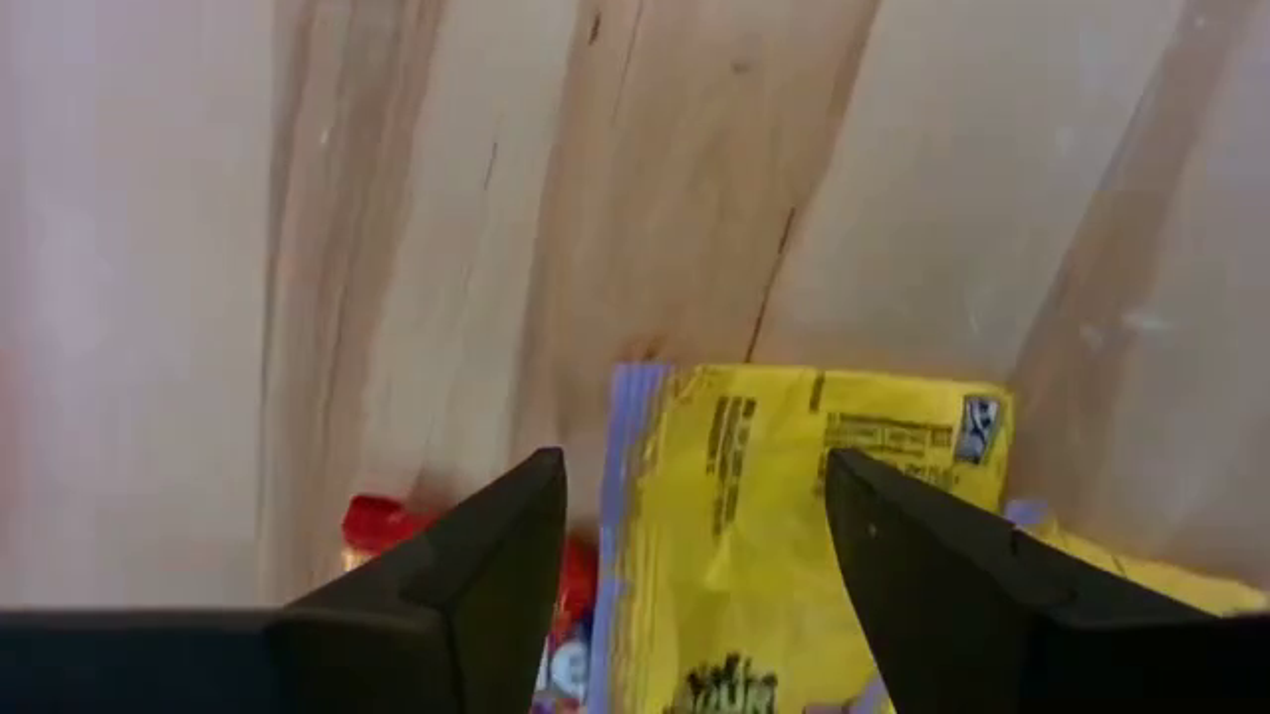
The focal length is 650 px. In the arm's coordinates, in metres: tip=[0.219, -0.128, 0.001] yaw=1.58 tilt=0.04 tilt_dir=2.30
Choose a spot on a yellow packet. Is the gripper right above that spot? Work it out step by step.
Yellow packet: at (794, 518)
Spot straight below the gripper: (698, 467)
Error right in the image ≈ 0.017 m
Error up in the image ≈ -0.009 m
Image right, in the arm's axes = (cos(yaw), sin(yaw)) = (cos(1.58), sin(1.58)) = (-0.009, 1.000)
Image up, in the arm's axes = (-sin(yaw), cos(yaw)) = (-1.000, -0.009)
Move = error right · image right + error up · image up = 0.017 · (-0.009, 1.000) + (-0.009) · (-1.000, -0.009) = (0.009, 0.017) m
New position = tip + move = (0.219, -0.128) + (0.009, 0.017) = (0.228, -0.111) m
Distance to move = √(0.009² + 0.017²) = 0.019 m
Lined up (within 0.02 m)? 0.019 < 0.02, so yes
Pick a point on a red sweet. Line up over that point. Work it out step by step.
Red sweet: at (380, 524)
Spot straight below the gripper: (698, 467)
Error right in the image ≈ -0.059 m
Error up in the image ≈ -0.013 m
Image right, in the arm's axes = (cos(yaw), sin(yaw)) = (cos(1.58), sin(1.58)) = (-0.009, 1.000)
Image up, in the arm's axes = (-sin(yaw), cos(yaw)) = (-1.000, -0.009)
Move = error right · image right + error up · image up = -0.059 · (-0.009, 1.000) + (-0.013) · (-1.000, -0.009) = (0.014, -0.059) m
New position = tip + move = (0.219, -0.128) + (0.014, -0.059) = (0.233, -0.187) m
Distance to move = √(0.014² + (-0.059)²) = 0.061 m
Lined up already (within 0.02 m)? 0.061 ≥ 0.02, so no
